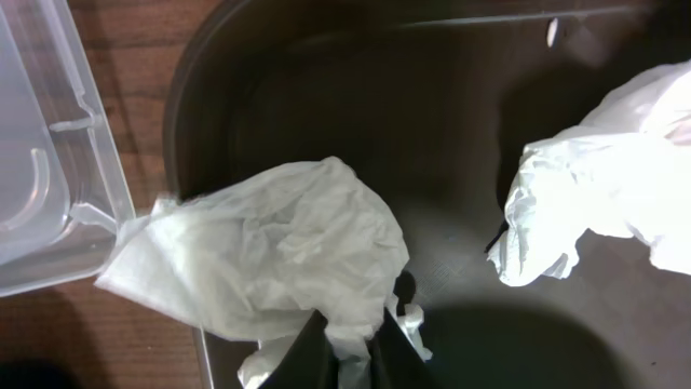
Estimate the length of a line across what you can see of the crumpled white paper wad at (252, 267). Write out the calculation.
Physical size ≈ 4.5 cm
Opposite edges: (242, 339), (267, 169)
Size in pixels = sqrt((267 - 242)^2 + (339 - 169)^2) = 172 px
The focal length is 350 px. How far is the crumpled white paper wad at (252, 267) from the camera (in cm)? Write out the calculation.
Distance = focal length * physical size / size in pixels = 350 * 4.5 / 172 = 9.2 cm
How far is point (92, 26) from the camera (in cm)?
10.4
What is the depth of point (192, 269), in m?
0.093
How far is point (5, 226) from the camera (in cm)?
10.8
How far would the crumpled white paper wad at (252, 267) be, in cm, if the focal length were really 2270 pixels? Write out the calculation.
Distance = focal length * physical size / size in pixels = 2270 * 4.5 / 172 = 59.4 cm
